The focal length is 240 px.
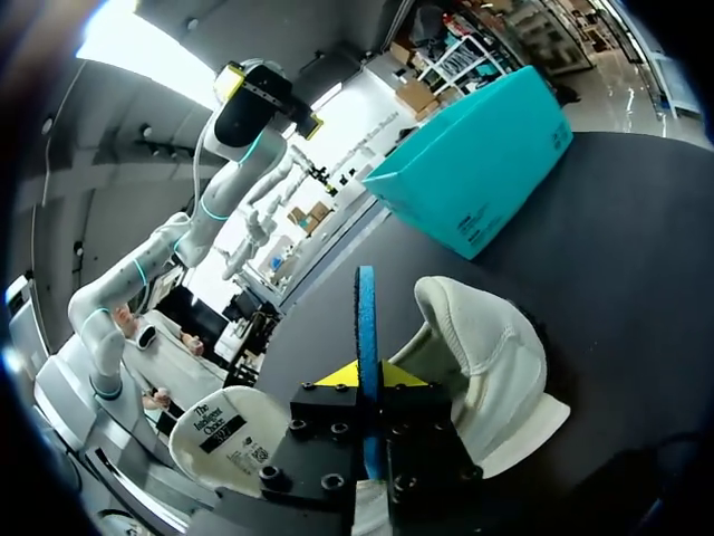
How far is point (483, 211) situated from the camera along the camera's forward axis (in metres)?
0.248

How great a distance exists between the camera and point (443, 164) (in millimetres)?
220

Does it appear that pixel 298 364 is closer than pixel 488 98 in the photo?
No

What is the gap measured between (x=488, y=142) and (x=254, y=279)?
2123 millimetres

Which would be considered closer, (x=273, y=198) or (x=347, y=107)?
(x=273, y=198)

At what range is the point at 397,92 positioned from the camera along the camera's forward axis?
1.931m

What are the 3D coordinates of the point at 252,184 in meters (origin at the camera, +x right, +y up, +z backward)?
(-0.266, 0.200, -0.444)

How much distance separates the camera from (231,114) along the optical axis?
0.196m

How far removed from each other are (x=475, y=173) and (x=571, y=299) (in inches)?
6.61

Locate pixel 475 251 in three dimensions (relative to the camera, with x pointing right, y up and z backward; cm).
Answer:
(12.5, 2.8, -26.5)

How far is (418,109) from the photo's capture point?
201.6 centimetres

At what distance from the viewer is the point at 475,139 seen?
8.35 inches

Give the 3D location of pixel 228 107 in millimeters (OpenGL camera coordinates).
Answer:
(-175, 202, -188)

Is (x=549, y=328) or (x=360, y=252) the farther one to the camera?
(x=360, y=252)

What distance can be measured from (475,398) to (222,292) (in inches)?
232.65

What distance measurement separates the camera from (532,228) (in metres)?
0.218

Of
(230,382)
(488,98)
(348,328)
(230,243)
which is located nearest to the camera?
(488,98)

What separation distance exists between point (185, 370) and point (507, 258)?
4.624ft

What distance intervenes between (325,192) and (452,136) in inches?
171.20

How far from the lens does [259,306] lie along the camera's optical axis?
2.288m

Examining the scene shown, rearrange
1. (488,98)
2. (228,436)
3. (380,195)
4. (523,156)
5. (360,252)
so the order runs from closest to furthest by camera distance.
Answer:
1. (228,436)
2. (488,98)
3. (523,156)
4. (380,195)
5. (360,252)

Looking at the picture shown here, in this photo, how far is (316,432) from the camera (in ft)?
0.200

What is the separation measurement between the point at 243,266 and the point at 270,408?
2.055 meters
